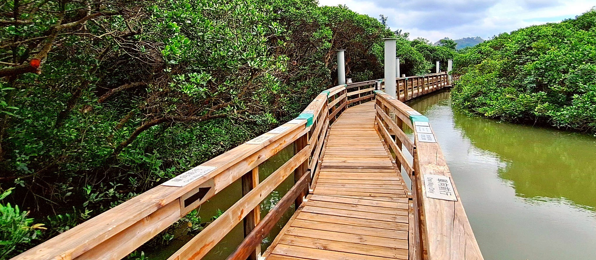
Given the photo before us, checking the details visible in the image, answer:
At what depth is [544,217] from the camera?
389 cm

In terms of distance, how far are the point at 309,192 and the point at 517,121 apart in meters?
7.96

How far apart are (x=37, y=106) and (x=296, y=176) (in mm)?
2348

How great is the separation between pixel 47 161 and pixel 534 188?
576 cm

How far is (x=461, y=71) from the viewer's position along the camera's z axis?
20.7 m

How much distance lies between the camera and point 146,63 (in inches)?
147

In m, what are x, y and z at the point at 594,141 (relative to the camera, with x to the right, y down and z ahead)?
(5.89, 0.22, 6.77)

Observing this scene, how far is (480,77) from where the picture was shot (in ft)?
39.7

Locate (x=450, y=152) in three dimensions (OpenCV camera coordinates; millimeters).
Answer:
(2976, 441, 6731)

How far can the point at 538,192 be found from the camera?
4.61 metres

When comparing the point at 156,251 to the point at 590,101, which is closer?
the point at 156,251

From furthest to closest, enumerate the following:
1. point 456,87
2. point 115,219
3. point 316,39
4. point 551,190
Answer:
point 456,87
point 316,39
point 551,190
point 115,219

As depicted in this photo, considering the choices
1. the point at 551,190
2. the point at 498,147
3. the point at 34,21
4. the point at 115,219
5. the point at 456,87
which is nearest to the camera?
the point at 115,219

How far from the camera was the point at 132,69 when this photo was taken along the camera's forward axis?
442 cm

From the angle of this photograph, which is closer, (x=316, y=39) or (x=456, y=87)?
(x=316, y=39)

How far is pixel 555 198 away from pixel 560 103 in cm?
519

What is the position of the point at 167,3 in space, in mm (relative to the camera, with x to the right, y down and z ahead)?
(-1351, -1310, 3747)

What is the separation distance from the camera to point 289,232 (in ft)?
9.62

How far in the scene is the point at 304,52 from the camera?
10983 mm

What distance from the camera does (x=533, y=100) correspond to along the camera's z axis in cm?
866

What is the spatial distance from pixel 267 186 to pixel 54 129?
6.54 feet

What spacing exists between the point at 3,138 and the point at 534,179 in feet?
20.7

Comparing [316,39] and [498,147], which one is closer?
[498,147]
